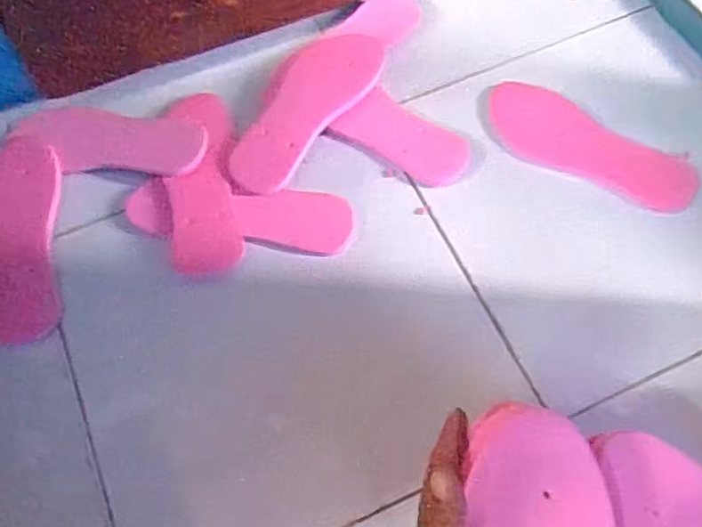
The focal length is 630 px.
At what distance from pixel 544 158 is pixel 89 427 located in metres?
0.55

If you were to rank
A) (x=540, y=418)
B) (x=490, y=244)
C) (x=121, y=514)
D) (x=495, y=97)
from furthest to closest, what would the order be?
(x=495, y=97) → (x=490, y=244) → (x=121, y=514) → (x=540, y=418)

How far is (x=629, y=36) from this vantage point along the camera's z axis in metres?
0.79

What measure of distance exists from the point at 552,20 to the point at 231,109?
0.41m

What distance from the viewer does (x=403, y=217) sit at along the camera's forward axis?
2.264 ft

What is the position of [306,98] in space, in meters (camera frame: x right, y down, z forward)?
(-0.051, -0.190, 0.729)

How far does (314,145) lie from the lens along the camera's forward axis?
2.343ft

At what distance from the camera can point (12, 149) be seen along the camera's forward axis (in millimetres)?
707

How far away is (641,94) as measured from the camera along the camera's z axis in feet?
2.59

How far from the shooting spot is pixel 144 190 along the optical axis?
27.52 inches

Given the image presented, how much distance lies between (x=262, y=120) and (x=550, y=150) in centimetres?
32.9

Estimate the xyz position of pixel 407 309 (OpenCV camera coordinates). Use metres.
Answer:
(0.059, 0.048, 0.656)

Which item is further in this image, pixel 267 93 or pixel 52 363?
pixel 267 93

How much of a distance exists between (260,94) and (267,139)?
0.194 ft

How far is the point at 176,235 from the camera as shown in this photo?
660mm

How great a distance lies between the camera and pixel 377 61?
0.75m

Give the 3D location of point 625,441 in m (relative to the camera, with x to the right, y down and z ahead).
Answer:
(0.186, 0.121, 0.430)

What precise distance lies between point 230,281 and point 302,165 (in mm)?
157

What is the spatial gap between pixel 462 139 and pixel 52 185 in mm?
459

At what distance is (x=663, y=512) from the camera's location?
41.1cm

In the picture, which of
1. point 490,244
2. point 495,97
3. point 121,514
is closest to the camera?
point 121,514

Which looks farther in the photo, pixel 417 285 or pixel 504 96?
pixel 504 96
